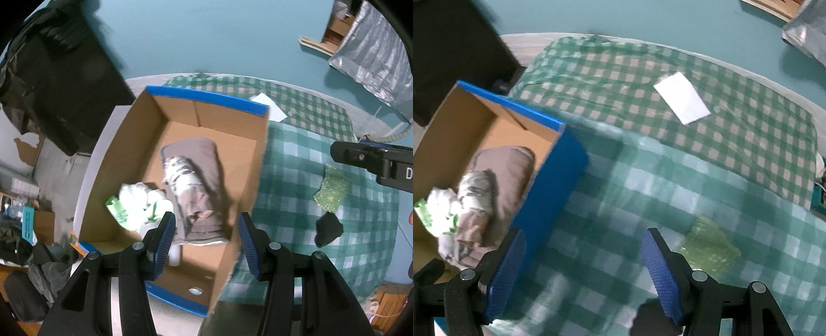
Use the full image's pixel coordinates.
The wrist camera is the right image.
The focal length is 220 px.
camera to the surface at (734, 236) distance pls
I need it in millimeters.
The depth is 270mm.
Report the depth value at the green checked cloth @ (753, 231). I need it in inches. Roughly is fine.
Estimated at 11in.
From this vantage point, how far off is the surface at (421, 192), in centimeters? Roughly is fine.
Approximately 26cm.
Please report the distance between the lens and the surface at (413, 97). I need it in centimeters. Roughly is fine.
That's 62cm.
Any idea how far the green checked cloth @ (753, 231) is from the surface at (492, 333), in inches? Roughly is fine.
Close to 17in.
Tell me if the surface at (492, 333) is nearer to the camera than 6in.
No
